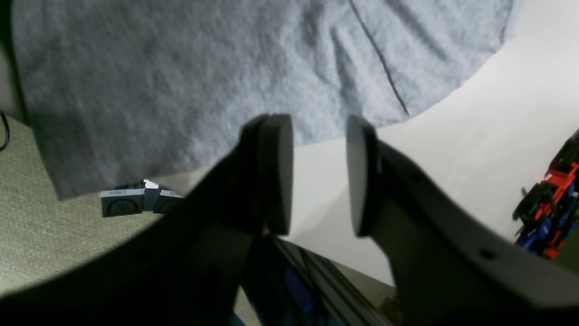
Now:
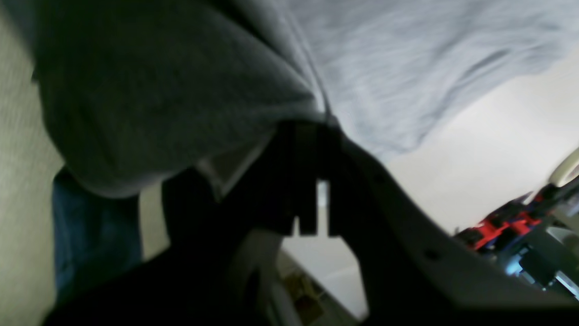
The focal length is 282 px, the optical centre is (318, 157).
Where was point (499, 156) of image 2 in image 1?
[527, 105]
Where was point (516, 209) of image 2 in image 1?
[578, 145]
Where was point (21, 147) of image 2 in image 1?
hidden
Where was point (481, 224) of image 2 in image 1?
[548, 175]
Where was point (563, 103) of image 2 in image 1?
[563, 29]
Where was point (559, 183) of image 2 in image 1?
out of view
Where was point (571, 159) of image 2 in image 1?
out of view
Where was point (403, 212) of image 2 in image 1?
on the gripper
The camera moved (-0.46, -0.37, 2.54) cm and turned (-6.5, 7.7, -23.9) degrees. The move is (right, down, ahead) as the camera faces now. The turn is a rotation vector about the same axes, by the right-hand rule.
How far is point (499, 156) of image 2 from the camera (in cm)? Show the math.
Same point in image 1: (527, 105)
Lens distortion: small
Without the rotation = (527, 105) rotated by (6.5, -7.7, 23.9) degrees = (485, 154)
Parallax in x = 485 - 499 = -14 px
Pixels from centre = 485 - 318 = 167 px
Depth = (focal length × move right - pixels from centre × move ahead) / parallax = (282 × (-0.46) - 167 × 2.54) / (-14) = (-129.72 - 424.18) / (-14) = -553.9 / (-14) = 39.6 cm
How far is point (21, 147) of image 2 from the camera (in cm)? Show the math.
Same point in image 1: hidden, so can't triangulate
Estimated depth ≈ 78.8 cm
